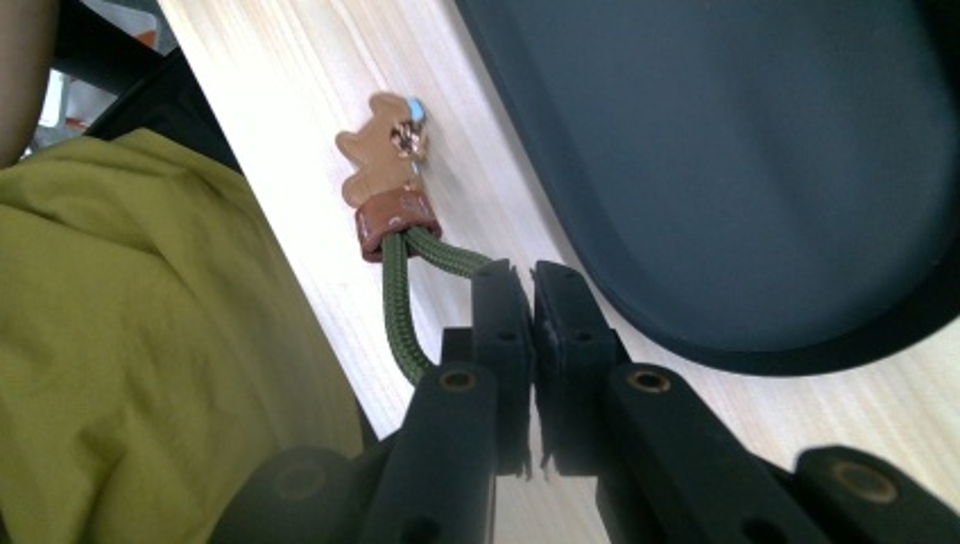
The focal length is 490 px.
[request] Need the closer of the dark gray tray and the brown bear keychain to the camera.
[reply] brown bear keychain
